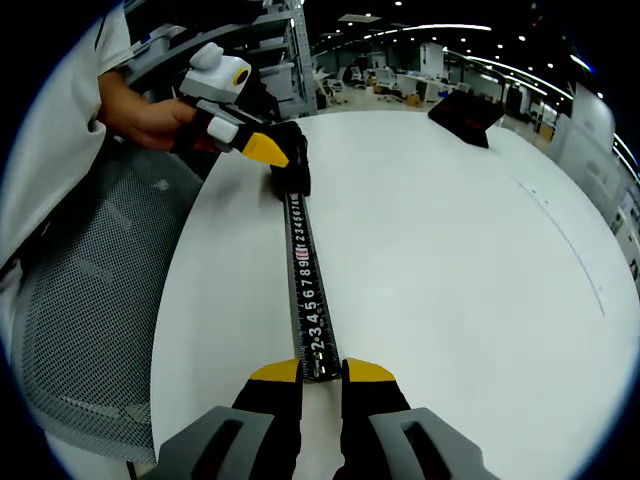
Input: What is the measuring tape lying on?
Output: A white table
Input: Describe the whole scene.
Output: A gripper at the bottom of the view is at the end of a black measuring tape stretched across a white table, while a person's hand holds another yellow-tipped device at the far end. A dark object stands near the far edge of the table. Behind it is an office-like room with chairs, desks and bright ceiling lights.
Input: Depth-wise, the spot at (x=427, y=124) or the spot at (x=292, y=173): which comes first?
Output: The spot at (x=292, y=173)
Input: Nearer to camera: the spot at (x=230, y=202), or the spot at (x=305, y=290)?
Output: The spot at (x=305, y=290)
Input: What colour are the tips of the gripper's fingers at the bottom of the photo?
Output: The tips of the gripper's fingers are yellow.
